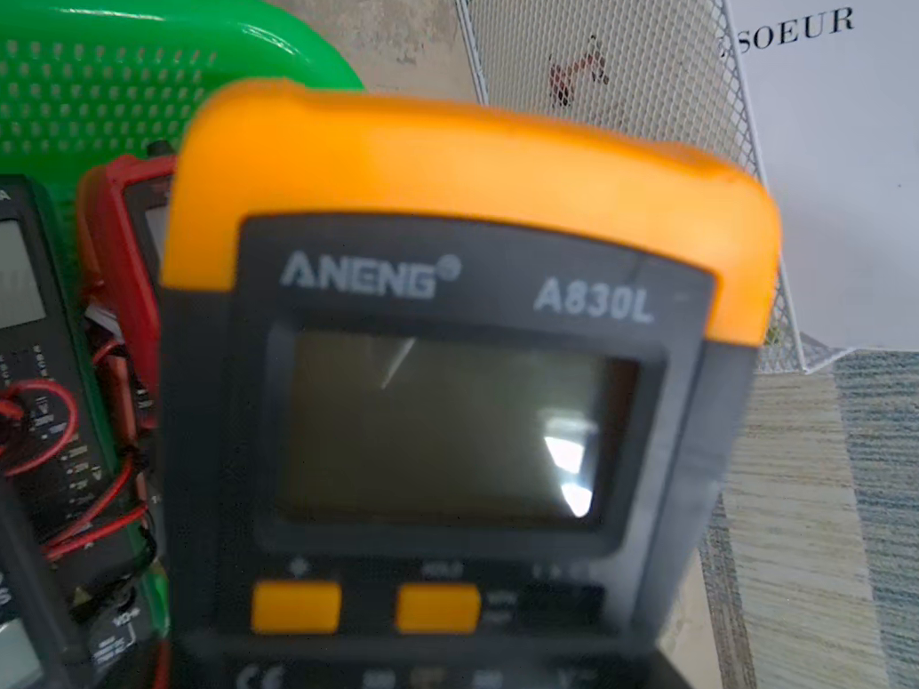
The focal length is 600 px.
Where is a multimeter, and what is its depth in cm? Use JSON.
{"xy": [468, 300], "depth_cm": 6.0}
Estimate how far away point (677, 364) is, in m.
0.07
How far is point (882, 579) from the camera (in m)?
0.46
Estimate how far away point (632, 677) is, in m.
0.07
